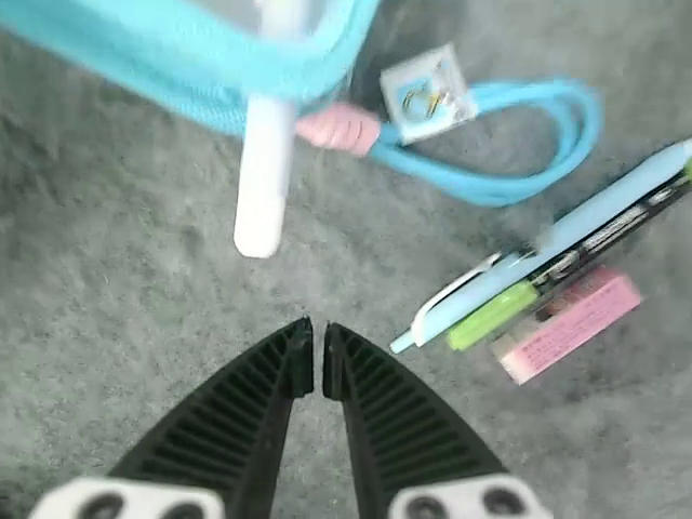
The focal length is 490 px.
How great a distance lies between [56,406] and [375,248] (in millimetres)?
155

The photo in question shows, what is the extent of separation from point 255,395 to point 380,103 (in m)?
0.126

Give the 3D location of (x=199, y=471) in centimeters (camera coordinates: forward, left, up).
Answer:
(8.1, 2.6, -3.5)

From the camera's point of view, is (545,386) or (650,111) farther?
(545,386)

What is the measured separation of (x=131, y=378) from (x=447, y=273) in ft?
0.467

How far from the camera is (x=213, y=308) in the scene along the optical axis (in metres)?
0.204

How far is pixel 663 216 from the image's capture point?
0.203 metres

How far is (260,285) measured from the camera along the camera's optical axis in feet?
0.664

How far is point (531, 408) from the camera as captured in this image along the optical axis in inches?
8.75

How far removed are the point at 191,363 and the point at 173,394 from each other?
1.7cm

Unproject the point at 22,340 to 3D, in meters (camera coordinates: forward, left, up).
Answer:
(0.204, 0.140, -0.034)

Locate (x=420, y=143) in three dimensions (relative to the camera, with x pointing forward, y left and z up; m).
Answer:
(0.191, -0.025, 0.046)

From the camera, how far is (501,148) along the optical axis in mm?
193

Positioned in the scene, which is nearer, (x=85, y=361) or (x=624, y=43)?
(x=624, y=43)

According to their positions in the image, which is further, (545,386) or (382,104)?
(545,386)

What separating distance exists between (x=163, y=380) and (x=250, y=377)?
0.403 ft

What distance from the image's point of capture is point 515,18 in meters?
0.182

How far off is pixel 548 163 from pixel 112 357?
0.197 m

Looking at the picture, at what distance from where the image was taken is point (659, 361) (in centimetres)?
21.9

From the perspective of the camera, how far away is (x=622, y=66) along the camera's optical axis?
0.617ft

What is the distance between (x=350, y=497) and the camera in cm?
22.9
